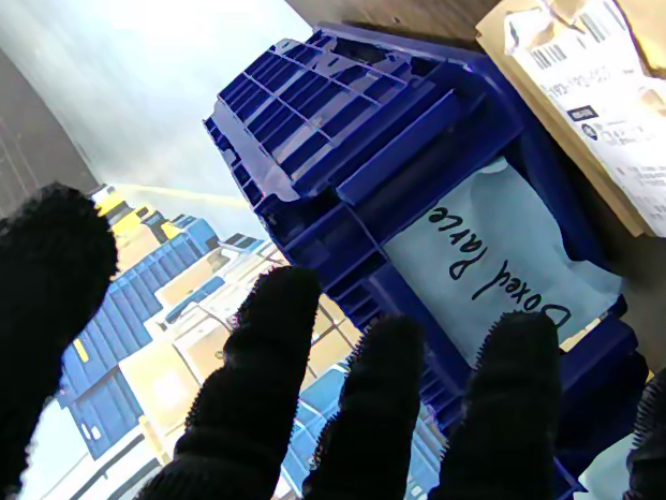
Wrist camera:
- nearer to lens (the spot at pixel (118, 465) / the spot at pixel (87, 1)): spot at pixel (118, 465)
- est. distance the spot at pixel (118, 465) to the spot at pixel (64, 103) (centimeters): 48.8
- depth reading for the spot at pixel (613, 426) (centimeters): 26.4
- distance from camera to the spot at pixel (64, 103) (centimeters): 77.7
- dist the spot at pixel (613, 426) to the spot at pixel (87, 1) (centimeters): 82.4
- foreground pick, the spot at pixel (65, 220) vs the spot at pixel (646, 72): spot at pixel (65, 220)
